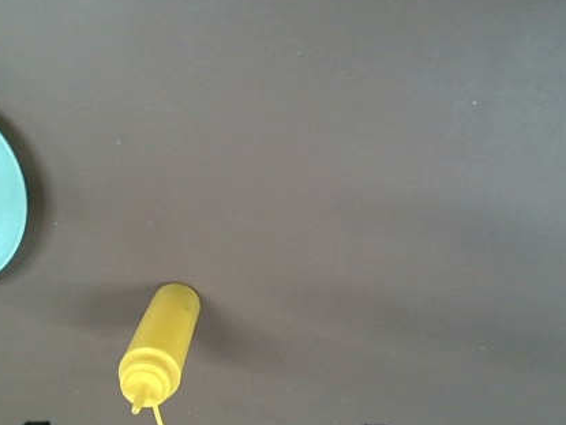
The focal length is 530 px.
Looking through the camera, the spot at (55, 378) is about 53.9 centimeters away.
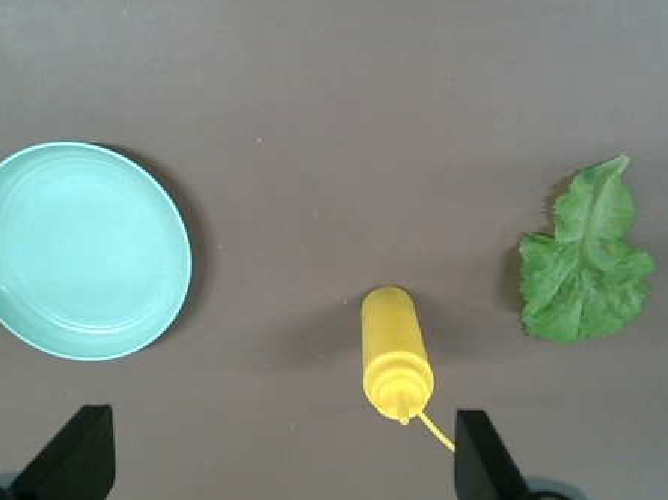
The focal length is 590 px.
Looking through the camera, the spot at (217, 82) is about 47.7 centimeters away.
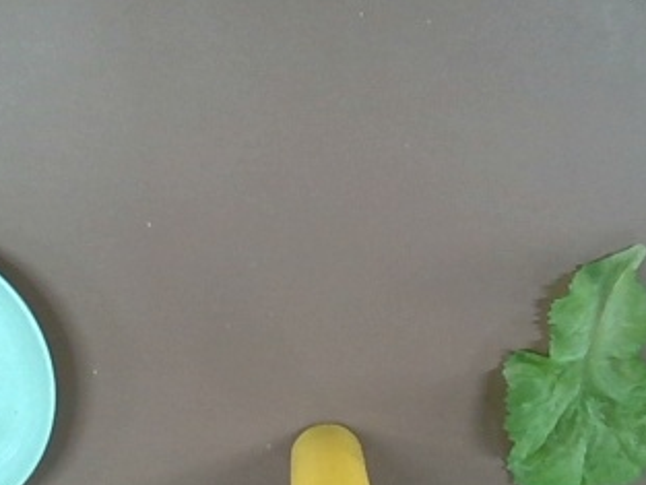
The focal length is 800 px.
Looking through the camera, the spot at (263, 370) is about 51.1 centimeters away.
